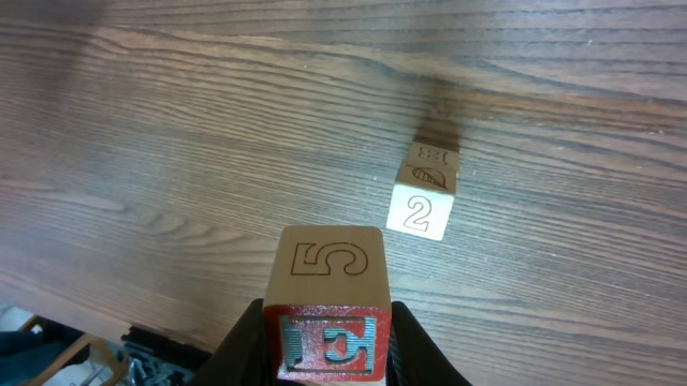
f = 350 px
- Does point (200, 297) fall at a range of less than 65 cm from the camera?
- Yes
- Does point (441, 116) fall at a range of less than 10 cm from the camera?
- No
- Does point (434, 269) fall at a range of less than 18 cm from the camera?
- No
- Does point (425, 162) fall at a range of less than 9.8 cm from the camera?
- No
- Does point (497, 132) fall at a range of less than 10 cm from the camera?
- No
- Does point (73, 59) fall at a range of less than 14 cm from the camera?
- No
